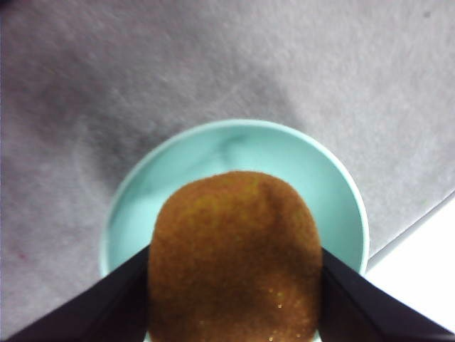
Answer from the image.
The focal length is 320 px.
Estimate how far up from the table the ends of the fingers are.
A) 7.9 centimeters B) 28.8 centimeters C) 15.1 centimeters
A
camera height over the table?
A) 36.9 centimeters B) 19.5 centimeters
B
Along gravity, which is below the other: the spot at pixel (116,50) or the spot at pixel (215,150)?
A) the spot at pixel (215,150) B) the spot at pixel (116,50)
B
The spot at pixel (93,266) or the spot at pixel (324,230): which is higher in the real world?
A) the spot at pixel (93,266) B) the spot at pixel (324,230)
B
